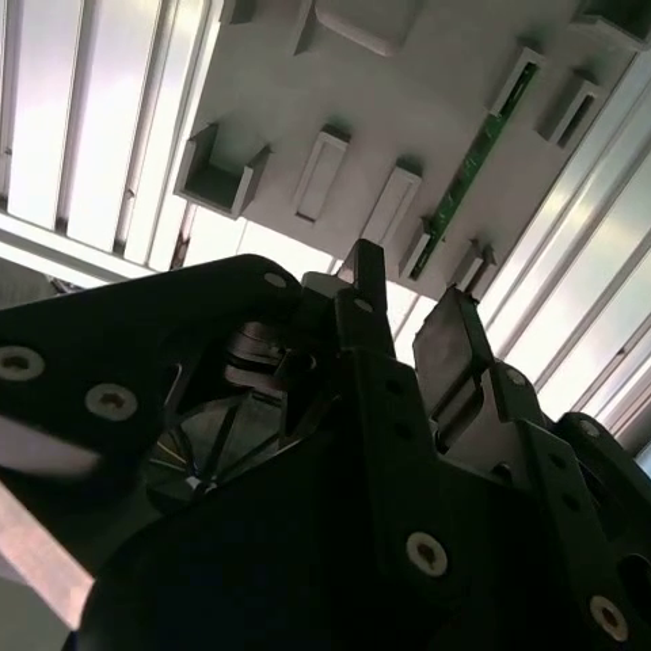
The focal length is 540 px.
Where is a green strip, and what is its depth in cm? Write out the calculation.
Location: (487, 136)
Edges: (414, 266), (529, 63)
Size in the image = sqrt((529 - 414)**2 + (266 - 63)**2) = 233 px
True size ~ 12.6 cm
Distance from the camera = focal length * true size / size in the image = 540 * 12.6 / 233 = 29.2 cm
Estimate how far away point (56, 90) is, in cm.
31.4
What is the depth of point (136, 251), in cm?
36.7
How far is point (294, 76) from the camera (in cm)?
29.7
